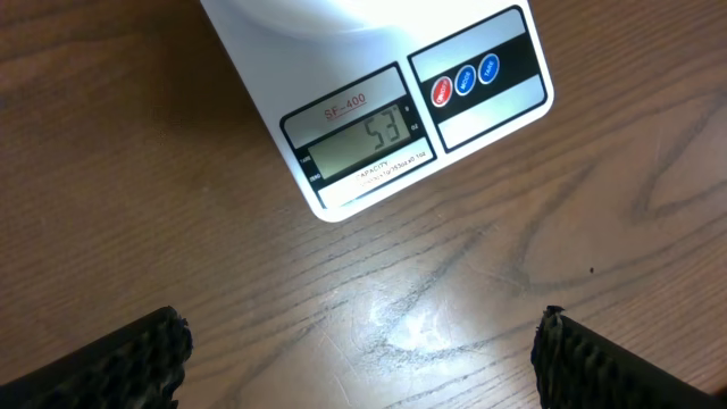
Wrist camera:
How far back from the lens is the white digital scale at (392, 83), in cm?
18.8 cm
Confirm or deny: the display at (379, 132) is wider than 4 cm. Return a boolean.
false
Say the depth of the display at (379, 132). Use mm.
192 mm
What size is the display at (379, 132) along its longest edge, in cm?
5.1 cm
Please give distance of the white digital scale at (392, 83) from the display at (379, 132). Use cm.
2.5 cm
